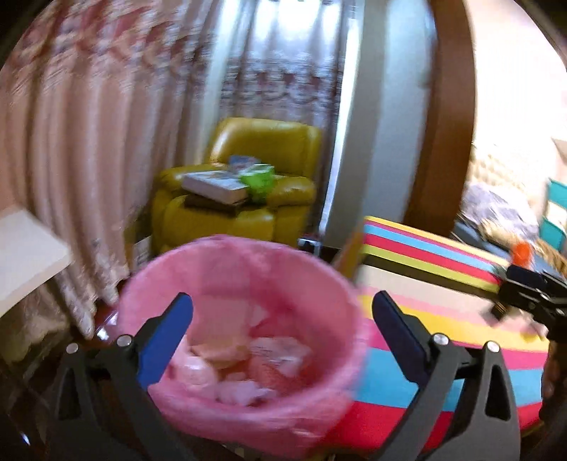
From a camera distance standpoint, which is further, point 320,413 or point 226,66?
point 226,66

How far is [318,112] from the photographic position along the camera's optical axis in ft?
5.266

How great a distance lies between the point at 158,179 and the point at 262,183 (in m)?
0.630

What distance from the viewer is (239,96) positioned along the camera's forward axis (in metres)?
1.659

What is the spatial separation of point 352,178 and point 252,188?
0.829 metres

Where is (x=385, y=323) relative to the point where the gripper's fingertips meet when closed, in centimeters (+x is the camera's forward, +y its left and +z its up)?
(-3.9, -5.0, -0.8)

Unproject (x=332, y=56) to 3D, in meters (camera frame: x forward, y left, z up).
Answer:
(1.348, -0.412, 1.493)

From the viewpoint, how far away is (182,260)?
256 millimetres

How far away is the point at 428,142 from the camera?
2.194ft

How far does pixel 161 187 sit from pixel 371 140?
1472mm

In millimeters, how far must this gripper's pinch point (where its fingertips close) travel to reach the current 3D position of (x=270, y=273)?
164

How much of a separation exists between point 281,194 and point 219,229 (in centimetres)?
33.8

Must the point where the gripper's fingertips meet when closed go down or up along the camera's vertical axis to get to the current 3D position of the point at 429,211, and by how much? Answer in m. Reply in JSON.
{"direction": "up", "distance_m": 0.129}

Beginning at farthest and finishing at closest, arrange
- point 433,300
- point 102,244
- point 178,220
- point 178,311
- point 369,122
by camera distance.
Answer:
point 369,122 → point 178,220 → point 102,244 → point 433,300 → point 178,311

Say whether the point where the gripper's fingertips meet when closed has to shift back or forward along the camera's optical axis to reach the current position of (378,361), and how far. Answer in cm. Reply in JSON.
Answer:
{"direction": "forward", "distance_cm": 4.5}

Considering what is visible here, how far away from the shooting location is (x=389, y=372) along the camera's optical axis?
6.40 inches

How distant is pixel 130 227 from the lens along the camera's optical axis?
1.061 m

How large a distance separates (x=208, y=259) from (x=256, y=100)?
1847 mm

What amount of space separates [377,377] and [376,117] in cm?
167.3

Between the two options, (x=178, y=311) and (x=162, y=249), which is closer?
(x=178, y=311)

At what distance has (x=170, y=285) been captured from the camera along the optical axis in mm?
241

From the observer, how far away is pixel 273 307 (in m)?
0.293

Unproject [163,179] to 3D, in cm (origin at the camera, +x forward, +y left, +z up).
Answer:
(110.0, 69.3, 31.2)

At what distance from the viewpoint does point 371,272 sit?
33.2 cm

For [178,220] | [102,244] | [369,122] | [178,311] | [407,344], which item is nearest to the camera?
[407,344]

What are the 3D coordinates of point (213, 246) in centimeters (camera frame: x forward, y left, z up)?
(28.0, 9.2, -1.7)

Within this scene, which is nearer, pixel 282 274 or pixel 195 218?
pixel 282 274
